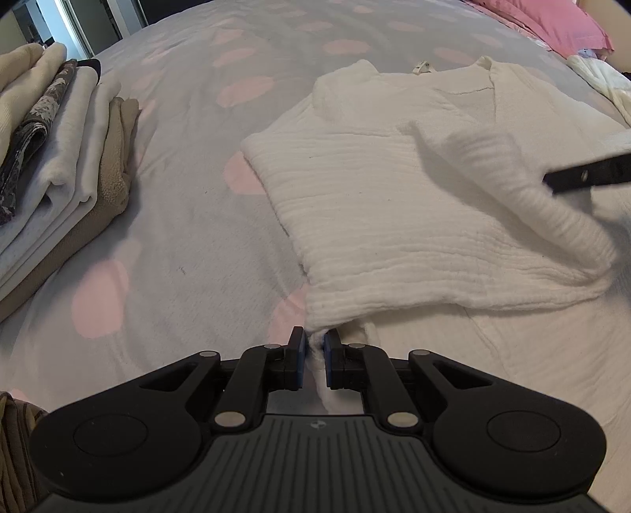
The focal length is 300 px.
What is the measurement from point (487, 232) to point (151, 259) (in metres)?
0.241

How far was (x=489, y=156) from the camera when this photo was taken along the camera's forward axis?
16.5cm

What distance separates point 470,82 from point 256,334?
391mm

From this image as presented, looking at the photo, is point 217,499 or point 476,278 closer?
point 217,499

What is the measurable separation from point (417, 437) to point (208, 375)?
60 millimetres

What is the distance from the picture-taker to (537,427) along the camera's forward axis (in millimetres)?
47

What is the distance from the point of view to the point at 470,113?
0.859ft

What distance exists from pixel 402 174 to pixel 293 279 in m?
0.109

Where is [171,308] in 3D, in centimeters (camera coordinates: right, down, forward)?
(-10.1, 3.2, 18.3)

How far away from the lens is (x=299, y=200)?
196 millimetres

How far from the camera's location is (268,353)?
97mm

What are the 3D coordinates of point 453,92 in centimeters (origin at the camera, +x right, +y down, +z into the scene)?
(16.3, -20.3, 28.4)

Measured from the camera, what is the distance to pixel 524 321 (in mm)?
152

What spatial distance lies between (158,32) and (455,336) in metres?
1.094

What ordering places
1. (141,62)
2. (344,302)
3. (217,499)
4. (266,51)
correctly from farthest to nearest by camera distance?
(141,62)
(266,51)
(344,302)
(217,499)

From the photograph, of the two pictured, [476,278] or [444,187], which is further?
[444,187]

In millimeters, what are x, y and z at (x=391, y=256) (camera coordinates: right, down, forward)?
(41, -3, 160)

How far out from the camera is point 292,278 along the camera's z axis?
0.613ft

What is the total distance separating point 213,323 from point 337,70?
11.27 inches

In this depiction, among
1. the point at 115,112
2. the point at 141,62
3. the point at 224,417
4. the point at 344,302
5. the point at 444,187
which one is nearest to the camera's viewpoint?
the point at 224,417

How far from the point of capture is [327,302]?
0.148 m

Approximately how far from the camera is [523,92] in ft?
0.954

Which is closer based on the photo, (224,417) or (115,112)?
(224,417)
